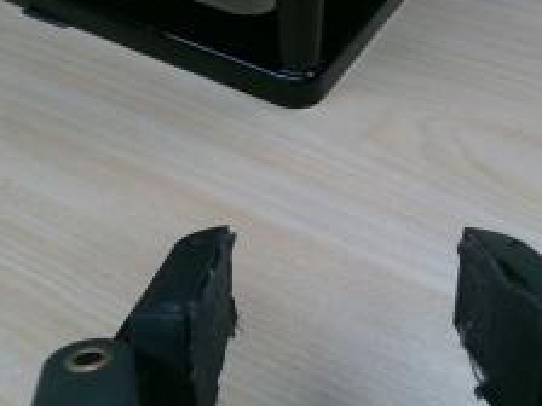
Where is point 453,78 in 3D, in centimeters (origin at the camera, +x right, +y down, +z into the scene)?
(7.6, -5.2, 21.7)

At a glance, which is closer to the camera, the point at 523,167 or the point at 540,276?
the point at 540,276

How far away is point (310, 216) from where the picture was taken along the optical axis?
6.72 inches

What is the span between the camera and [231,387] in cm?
13.4

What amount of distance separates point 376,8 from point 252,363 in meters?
0.161

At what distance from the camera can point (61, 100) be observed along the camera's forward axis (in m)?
0.209

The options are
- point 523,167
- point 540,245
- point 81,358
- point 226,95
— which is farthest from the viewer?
point 226,95

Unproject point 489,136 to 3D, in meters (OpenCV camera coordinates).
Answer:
(0.082, -0.025, 0.195)

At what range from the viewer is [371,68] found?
22.1 cm

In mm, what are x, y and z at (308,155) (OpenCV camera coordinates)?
(14, -17, 188)

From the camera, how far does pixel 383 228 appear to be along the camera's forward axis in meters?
0.167

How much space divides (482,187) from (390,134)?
3.9 centimetres

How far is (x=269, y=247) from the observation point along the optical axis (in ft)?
0.534

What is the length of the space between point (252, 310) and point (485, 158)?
0.103 meters

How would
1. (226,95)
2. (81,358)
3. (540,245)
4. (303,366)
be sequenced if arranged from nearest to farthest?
(81,358)
(303,366)
(540,245)
(226,95)

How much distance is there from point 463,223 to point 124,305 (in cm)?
10.8

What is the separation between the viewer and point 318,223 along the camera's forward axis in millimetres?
169

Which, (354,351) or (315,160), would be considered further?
(315,160)

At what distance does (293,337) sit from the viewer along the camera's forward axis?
14.3 centimetres

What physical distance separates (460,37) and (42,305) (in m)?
0.202

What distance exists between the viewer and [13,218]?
172 millimetres

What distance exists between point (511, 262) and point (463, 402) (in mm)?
65

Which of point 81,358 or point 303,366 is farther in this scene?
point 303,366
